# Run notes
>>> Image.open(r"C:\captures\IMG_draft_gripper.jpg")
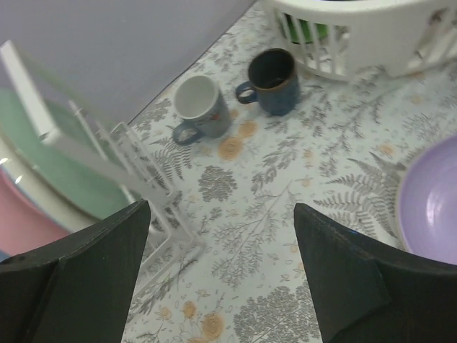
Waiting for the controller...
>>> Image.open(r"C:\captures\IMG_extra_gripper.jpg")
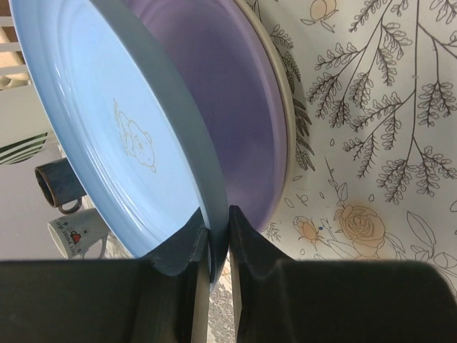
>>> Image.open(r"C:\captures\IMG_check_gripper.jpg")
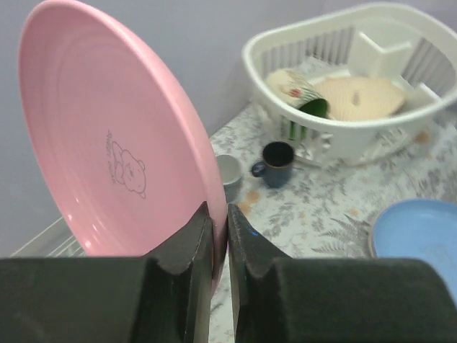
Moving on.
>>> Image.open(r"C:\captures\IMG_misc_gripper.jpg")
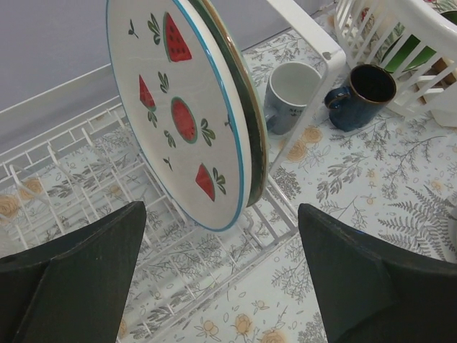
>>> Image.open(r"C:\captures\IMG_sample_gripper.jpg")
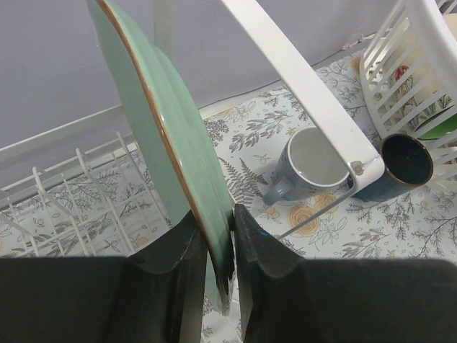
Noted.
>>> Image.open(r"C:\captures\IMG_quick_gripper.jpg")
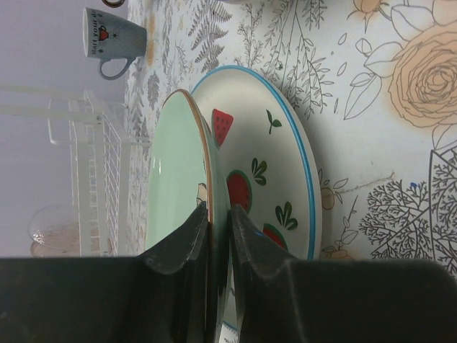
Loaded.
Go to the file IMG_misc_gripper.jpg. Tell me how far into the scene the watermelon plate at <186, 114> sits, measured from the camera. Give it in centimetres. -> It's 21.9 centimeters away.
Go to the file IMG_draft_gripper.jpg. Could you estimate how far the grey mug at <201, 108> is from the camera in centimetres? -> Around 38.8 centimeters.
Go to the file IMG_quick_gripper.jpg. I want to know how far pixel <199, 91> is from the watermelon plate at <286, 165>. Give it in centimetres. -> They're about 11.7 centimeters apart.
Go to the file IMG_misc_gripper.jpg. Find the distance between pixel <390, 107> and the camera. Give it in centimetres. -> 43.4 centimeters from the camera.
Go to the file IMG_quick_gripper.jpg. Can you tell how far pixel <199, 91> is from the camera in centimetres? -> The depth is 25.1 centimeters.
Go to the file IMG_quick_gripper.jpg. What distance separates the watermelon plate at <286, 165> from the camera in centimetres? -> It's about 17.8 centimeters away.
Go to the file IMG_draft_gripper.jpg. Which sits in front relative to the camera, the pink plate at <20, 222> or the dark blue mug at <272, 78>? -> The pink plate is closest.
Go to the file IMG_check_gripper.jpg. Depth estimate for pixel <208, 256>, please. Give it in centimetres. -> 10.4 centimeters or so.
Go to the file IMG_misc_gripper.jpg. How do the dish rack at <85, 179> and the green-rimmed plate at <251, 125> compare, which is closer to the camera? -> That would be the green-rimmed plate.
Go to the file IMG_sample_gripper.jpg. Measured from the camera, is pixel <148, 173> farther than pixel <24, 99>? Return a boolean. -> true
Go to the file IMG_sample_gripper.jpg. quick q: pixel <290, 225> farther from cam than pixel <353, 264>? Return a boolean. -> true
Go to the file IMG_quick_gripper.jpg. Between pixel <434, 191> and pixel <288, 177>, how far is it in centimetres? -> Approximately 7.8 centimeters.
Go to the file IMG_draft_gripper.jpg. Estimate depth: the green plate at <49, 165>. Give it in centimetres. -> The camera is 23.6 centimeters from the green plate at <49, 165>.
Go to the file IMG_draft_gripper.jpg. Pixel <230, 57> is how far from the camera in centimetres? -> Roughly 49.6 centimeters.
